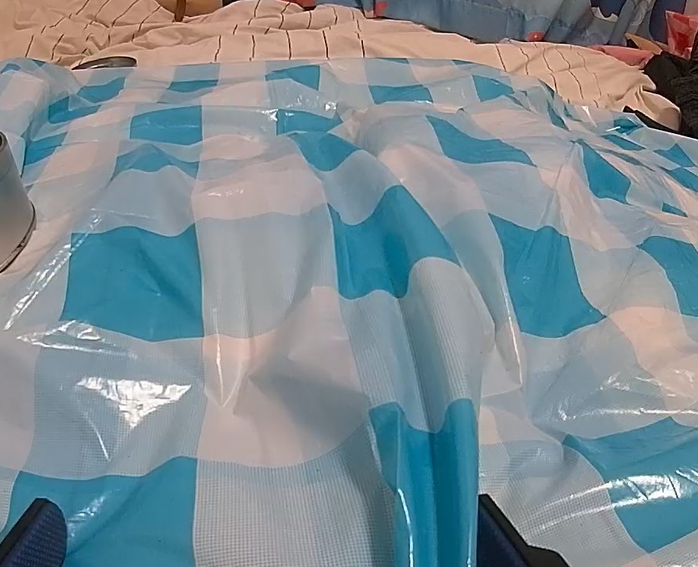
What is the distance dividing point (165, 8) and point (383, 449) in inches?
40.41

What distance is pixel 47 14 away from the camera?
72.4 centimetres

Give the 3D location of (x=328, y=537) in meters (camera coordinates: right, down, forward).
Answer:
(-0.003, 0.056, 0.097)

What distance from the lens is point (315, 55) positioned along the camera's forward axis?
658 millimetres

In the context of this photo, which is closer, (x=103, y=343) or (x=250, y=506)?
(x=250, y=506)

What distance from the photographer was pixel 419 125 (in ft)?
0.908

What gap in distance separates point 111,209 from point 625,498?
0.731 ft

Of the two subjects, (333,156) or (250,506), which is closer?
(250,506)

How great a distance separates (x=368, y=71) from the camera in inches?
19.46

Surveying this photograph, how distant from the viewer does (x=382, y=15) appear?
933 mm

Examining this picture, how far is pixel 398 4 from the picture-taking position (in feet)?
2.995

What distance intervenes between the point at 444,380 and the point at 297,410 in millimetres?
42

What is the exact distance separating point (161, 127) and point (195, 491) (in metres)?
0.309

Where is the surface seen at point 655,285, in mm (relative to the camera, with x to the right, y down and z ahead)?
(161, -7, 214)

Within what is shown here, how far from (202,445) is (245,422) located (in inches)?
0.56

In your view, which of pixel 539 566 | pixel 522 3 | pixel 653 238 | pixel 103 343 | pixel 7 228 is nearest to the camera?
pixel 539 566

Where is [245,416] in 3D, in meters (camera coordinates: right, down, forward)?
(-0.030, 0.038, 0.131)

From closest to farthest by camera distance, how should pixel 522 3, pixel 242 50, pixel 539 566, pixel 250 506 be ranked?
1. pixel 539 566
2. pixel 250 506
3. pixel 242 50
4. pixel 522 3

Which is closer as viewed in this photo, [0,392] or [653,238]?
[0,392]

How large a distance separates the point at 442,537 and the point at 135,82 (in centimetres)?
57.7

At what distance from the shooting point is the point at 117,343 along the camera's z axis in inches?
5.68

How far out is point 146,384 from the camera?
135 millimetres

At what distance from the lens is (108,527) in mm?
93
